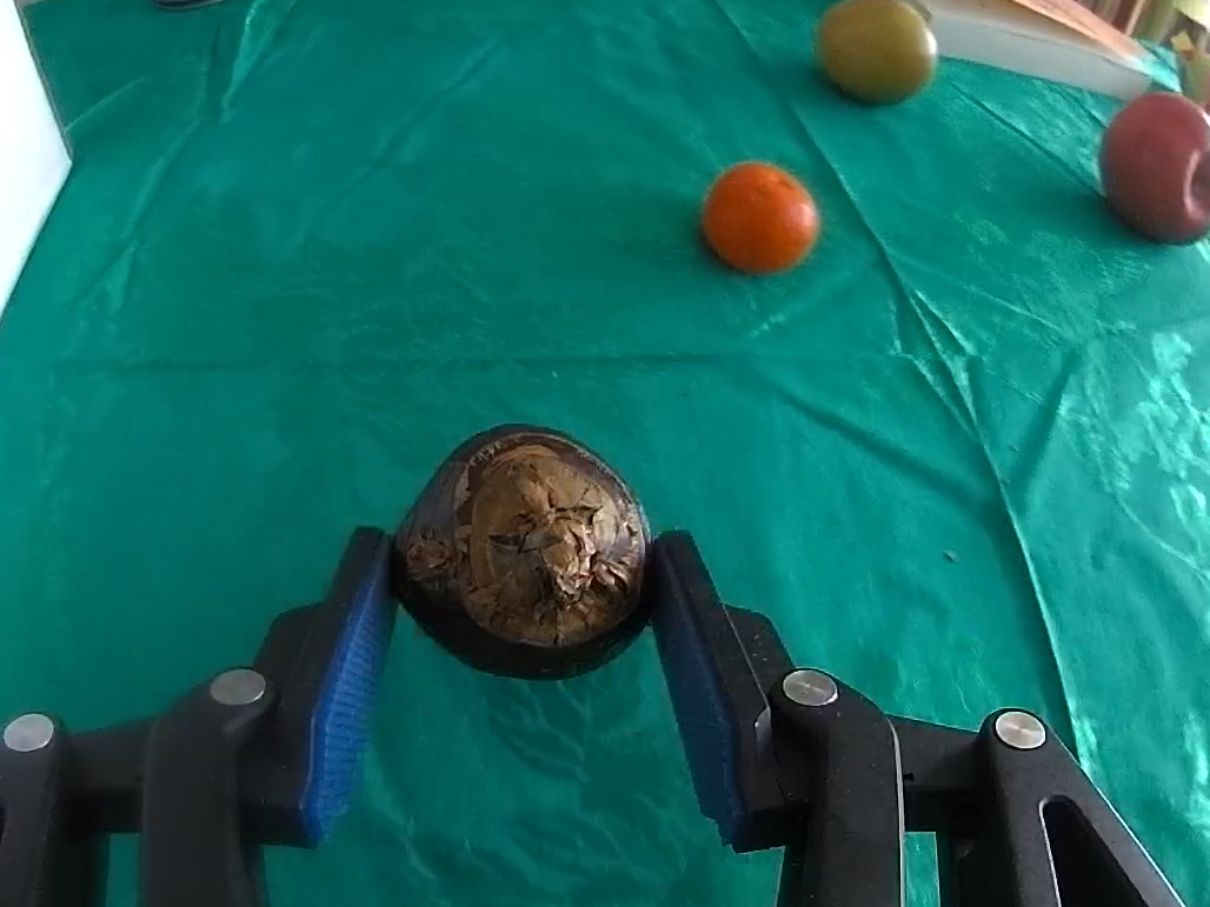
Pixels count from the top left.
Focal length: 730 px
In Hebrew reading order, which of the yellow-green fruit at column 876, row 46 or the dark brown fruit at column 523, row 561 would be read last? The dark brown fruit.
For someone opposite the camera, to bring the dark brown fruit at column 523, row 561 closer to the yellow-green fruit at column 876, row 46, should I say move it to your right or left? Left.
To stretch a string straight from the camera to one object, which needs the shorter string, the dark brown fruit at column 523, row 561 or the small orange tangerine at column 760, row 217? The dark brown fruit.
